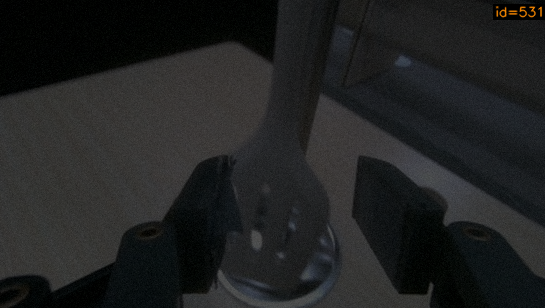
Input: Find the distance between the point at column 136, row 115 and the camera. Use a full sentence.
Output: In camera coordinates, the point at column 136, row 115 has a depth of 19.0 inches.
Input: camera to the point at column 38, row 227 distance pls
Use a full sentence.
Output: The point at column 38, row 227 has a depth from the camera of 12.7 inches.
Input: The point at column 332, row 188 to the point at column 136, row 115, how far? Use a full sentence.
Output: The direct distance between the point at column 332, row 188 and the point at column 136, row 115 works out to 12.8 inches.
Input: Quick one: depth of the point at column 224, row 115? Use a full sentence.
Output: The scene depth at the point at column 224, row 115 is 20.1 inches.
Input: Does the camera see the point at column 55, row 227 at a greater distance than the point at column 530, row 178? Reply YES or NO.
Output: NO
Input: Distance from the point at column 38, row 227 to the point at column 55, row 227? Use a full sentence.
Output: The straight-line distance between the point at column 55, row 227 and the point at column 38, row 227 is 0.7 inches.
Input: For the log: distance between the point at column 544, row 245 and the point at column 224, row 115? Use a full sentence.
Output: Going straight from the point at column 544, row 245 to the point at column 224, row 115 covers 18.8 inches.
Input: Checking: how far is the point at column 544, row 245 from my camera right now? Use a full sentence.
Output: The image puts the point at column 544, row 245 at a depth of 15.4 inches.
